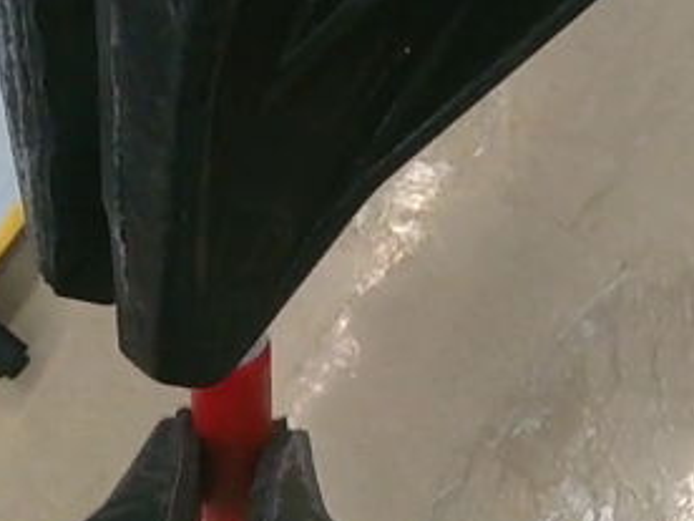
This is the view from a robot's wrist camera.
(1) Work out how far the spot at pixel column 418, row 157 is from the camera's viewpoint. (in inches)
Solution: About 12 in.
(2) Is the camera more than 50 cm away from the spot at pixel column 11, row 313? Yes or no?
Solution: No.
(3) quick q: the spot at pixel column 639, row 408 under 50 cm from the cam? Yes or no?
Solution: Yes.
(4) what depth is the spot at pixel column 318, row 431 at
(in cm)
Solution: About 29 cm.
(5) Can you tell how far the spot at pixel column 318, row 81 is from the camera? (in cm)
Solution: About 8 cm.
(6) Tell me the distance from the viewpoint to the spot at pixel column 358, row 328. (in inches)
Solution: About 12 in.
